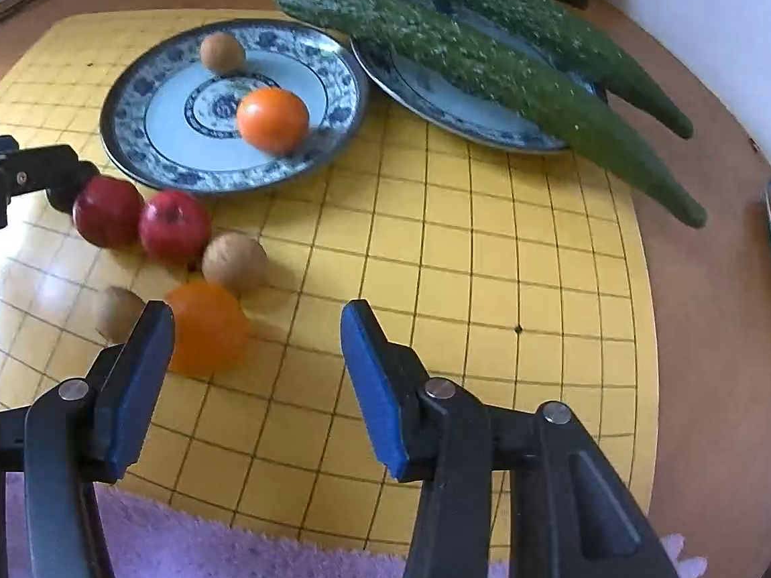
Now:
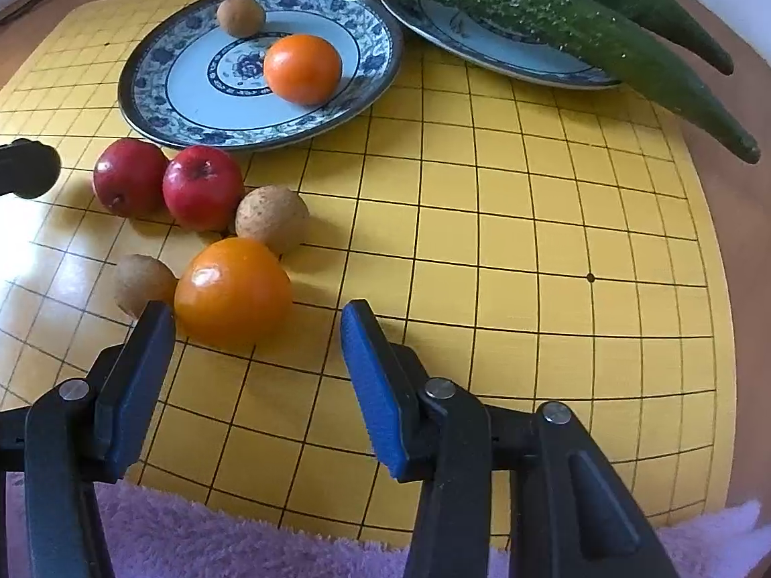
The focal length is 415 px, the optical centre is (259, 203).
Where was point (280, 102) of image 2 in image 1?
[249, 149]
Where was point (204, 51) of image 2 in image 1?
[182, 86]
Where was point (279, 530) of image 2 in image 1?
[231, 529]
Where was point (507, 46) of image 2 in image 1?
[468, 104]
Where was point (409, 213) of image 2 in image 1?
[357, 262]
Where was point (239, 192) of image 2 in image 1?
[206, 235]
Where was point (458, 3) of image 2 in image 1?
[426, 62]
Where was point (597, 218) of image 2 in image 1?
[532, 275]
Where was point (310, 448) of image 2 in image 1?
[258, 462]
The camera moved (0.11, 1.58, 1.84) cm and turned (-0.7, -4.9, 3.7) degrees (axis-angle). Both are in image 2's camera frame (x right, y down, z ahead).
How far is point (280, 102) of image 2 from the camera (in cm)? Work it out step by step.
Same point in image 1: (249, 149)
Lens distortion: small
Corrected for the turn = (249, 149) rotated by (0.7, 4.9, -3.7) degrees = (281, 143)
Disparity in y = 143 - 102 = 41 px
Pixels from centre = 143 - 203 = -60 px
Depth = (focal length * move down - pixels from centre * move ahead) / disparity = (415 * 1.58 - (-60) * 1.84) / 41 = (655.7 - (-110.4)) / 41 = 766.1 / 41 = 18.7 cm
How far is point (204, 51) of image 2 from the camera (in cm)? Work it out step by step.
Same point in image 1: (182, 86)
Lens distortion: too large to triangulate
Depth by eye ≈ 22.4 cm
